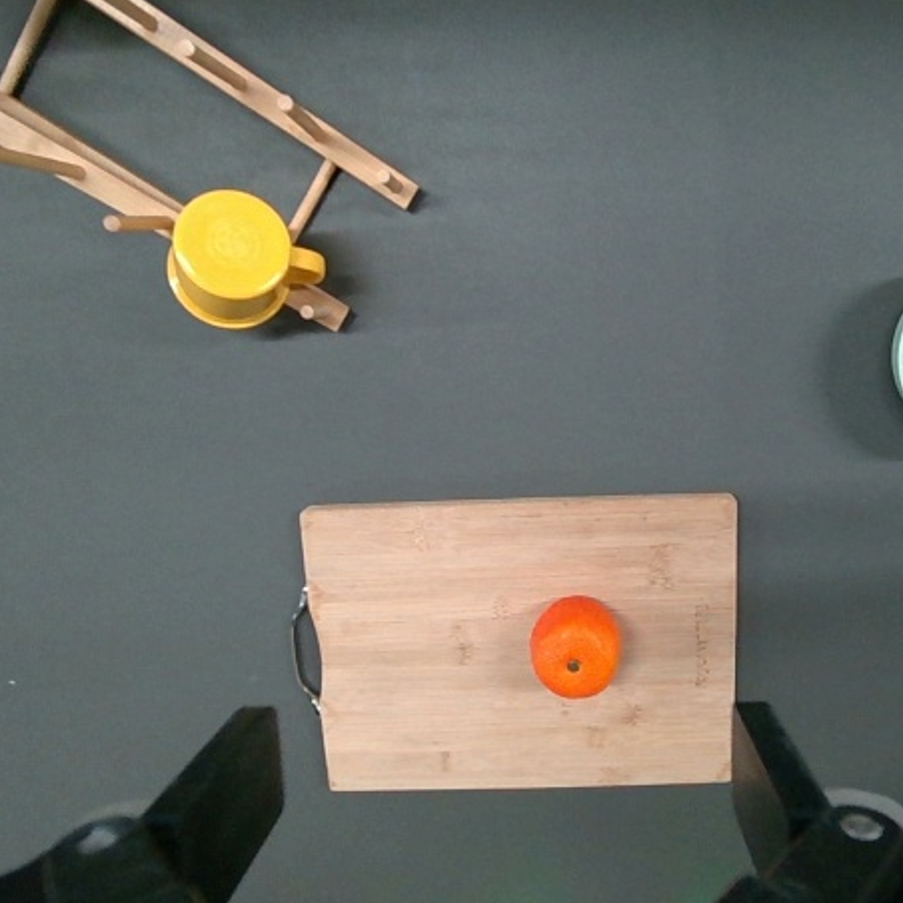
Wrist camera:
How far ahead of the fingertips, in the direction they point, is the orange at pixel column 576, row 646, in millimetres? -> 367 millimetres
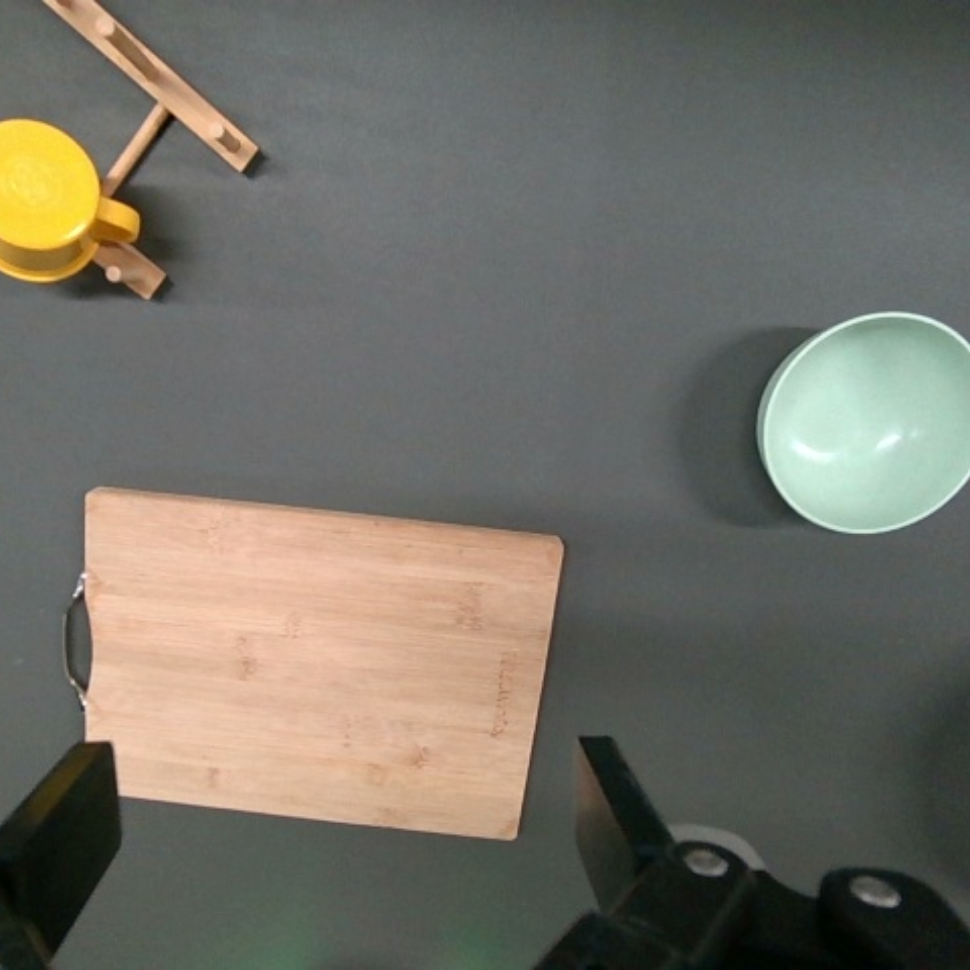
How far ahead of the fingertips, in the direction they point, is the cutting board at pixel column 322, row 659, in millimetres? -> 392 millimetres
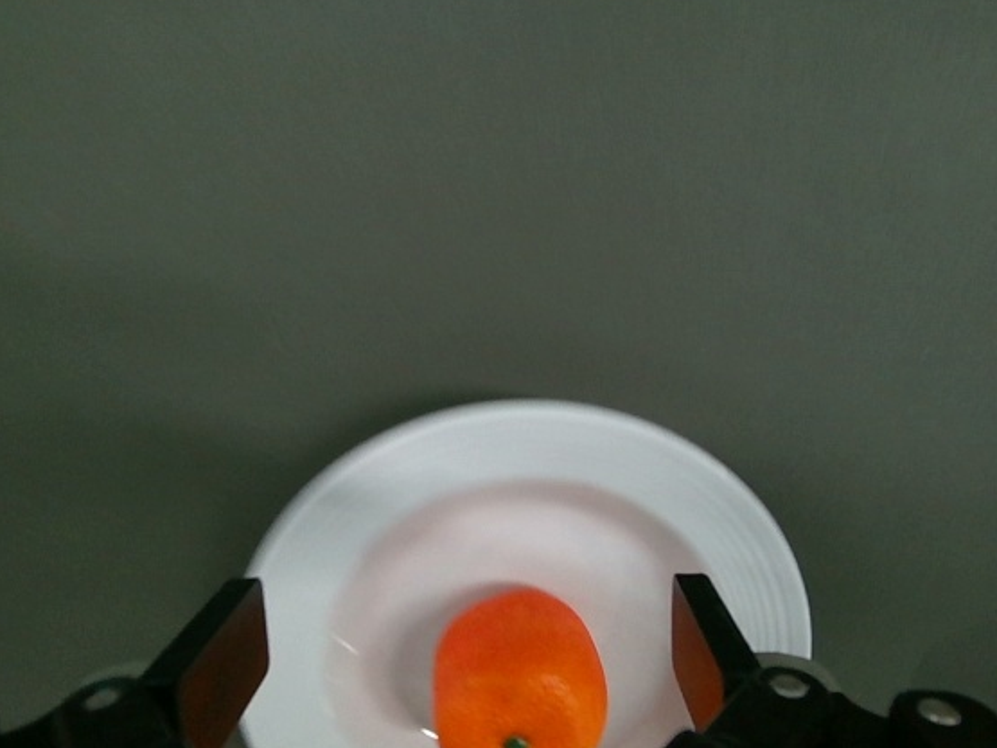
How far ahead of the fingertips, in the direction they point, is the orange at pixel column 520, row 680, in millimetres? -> 71 millimetres
